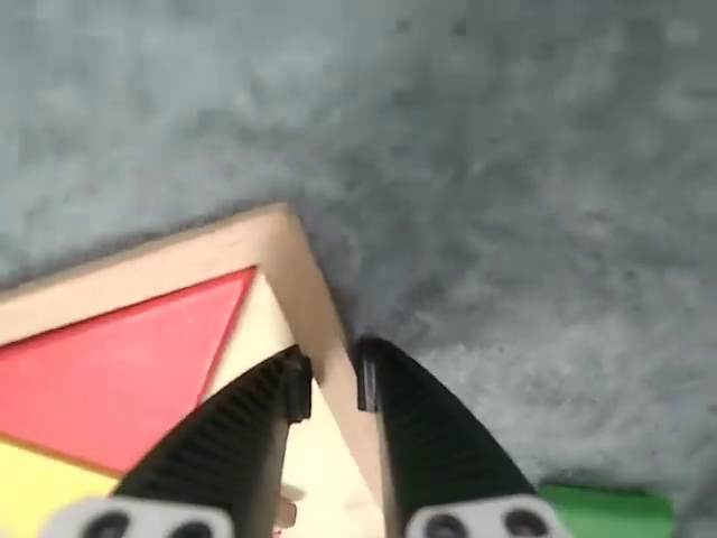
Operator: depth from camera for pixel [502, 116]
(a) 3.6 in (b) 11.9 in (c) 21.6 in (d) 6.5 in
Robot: a
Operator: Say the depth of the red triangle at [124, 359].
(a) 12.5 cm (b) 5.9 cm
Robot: a
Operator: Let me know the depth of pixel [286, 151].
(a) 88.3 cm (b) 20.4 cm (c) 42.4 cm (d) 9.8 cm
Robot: d
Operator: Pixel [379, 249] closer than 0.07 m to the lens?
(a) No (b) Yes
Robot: a
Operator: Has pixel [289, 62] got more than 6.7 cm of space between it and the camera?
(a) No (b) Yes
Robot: b
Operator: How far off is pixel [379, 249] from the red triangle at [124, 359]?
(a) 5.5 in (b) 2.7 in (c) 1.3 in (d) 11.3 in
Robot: b
